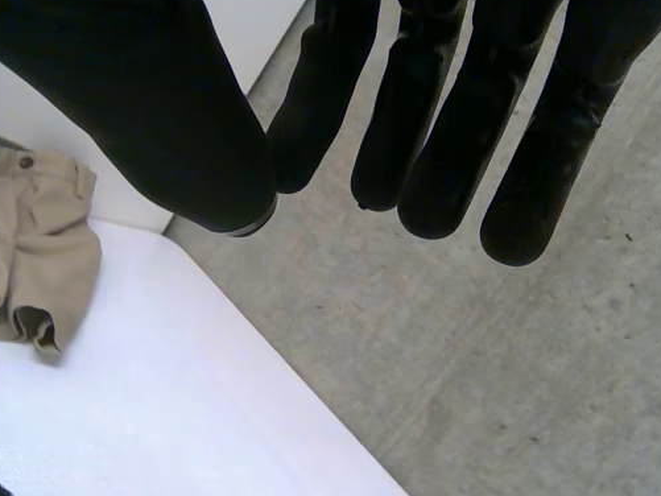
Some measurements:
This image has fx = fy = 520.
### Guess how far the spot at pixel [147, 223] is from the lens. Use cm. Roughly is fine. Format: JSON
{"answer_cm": 94}

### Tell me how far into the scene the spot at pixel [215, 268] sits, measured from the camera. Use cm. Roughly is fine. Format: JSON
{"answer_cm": 92}

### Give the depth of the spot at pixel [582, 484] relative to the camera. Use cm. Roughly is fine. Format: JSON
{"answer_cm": 57}

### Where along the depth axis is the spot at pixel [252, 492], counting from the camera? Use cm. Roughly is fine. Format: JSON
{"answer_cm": 50}

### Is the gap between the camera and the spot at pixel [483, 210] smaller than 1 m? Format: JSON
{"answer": true}

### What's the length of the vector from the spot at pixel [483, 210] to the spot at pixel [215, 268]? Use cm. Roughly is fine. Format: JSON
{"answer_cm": 48}

